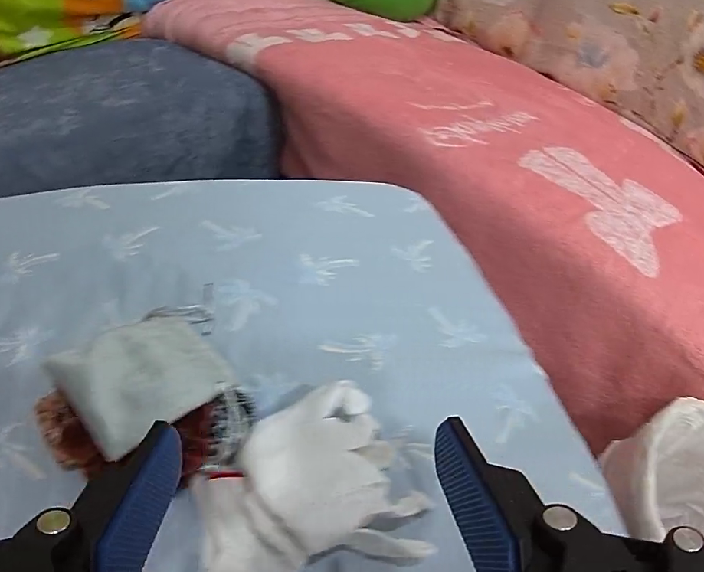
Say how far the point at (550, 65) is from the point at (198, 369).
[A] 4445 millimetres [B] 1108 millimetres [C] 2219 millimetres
B
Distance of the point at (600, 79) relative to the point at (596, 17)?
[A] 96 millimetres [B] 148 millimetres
B
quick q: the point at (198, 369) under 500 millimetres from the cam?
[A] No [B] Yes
B
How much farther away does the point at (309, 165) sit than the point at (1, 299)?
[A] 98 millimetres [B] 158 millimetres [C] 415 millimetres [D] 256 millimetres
C
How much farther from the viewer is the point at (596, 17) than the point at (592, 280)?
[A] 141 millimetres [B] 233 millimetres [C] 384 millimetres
C
